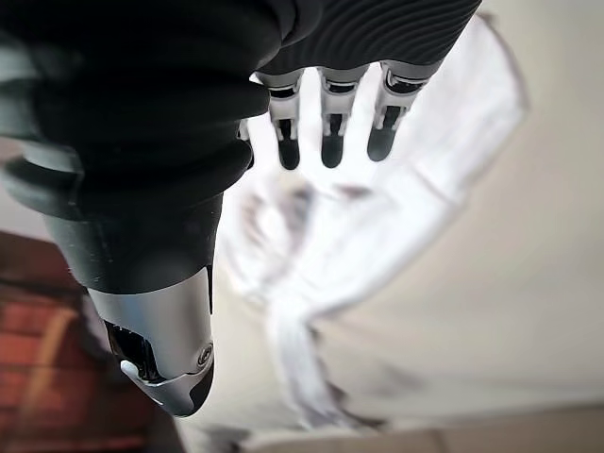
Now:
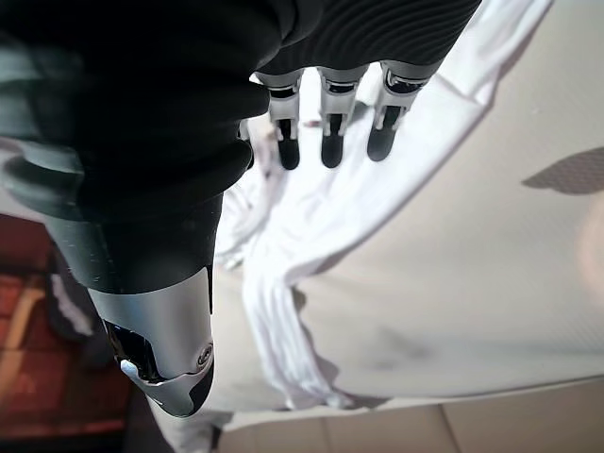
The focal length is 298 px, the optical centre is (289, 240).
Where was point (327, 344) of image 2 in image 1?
[340, 375]
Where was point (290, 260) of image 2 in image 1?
[308, 304]
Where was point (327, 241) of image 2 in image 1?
[338, 290]
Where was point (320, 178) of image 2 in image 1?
[331, 237]
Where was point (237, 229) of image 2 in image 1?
[262, 273]
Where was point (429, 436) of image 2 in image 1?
out of view
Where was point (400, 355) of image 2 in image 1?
[400, 386]
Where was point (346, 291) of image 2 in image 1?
[354, 331]
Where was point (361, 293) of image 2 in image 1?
[366, 335]
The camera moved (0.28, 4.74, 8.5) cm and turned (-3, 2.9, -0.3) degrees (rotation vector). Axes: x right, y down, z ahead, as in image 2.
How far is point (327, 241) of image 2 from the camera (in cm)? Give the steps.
Match in image 1: (338, 290)
Lens distortion: small
Without the rotation = (338, 290) rotated by (3, -2.9, 0.3) degrees = (322, 274)
Shift in y = 274 - 241 = 33 px
Pixels from centre = 274 - 240 = 34 px
Depth = (focal length * move down - pixels from centre * move ahead) / shift = (298 * 4.74 - 34 * 8.5) / 33 = (1412.52 - 289) / 33 = 1123.52 / 33 = 34.0 cm
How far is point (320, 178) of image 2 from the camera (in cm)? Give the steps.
Match in image 1: (331, 237)
Lens distortion: small
Without the rotation = (331, 237) rotated by (3, -2.9, 0.3) degrees = (316, 222)
Shift in y = 222 - 178 = 44 px
Pixels from centre = 222 - 240 = -18 px
Depth = (focal length * move down - pixels from centre * move ahead) / shift = (298 * 4.74 - (-18) * 8.5) / 44 = (1412.52 - (-153)) / 44 = 1565.52 / 44 = 35.6 cm
